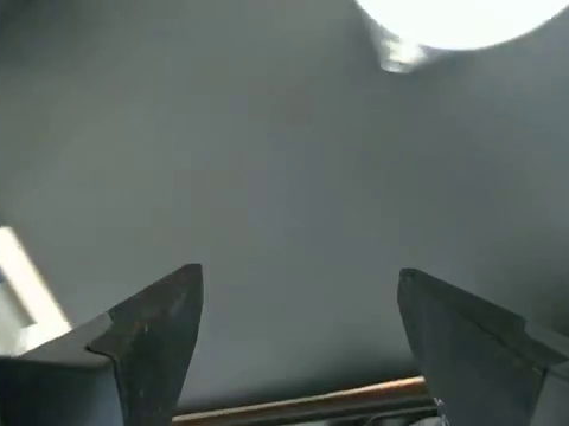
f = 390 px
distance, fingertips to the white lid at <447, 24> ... 7.0 cm
